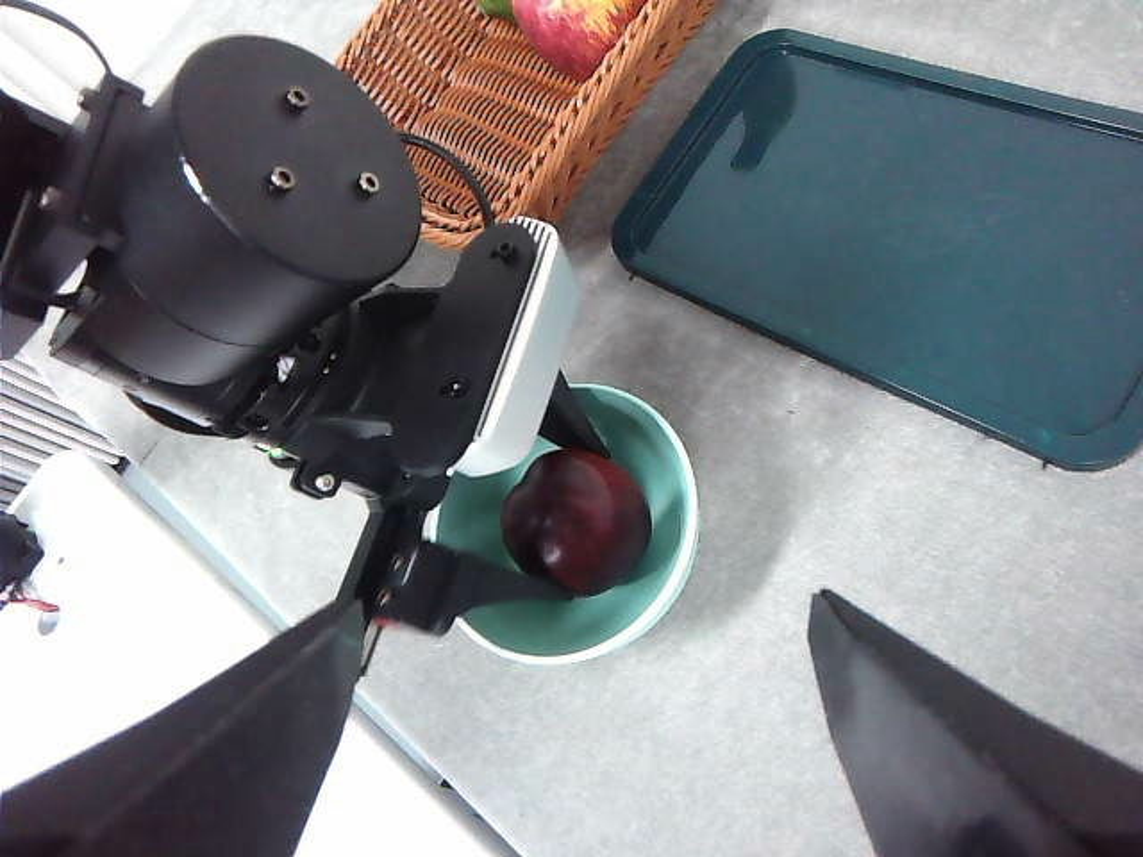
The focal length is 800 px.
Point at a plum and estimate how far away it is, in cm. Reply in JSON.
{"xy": [575, 520], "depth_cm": 30.5}
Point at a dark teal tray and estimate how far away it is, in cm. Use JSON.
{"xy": [909, 232], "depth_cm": 37.9}
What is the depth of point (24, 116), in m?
0.18
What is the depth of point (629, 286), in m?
0.43
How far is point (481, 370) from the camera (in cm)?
21.9
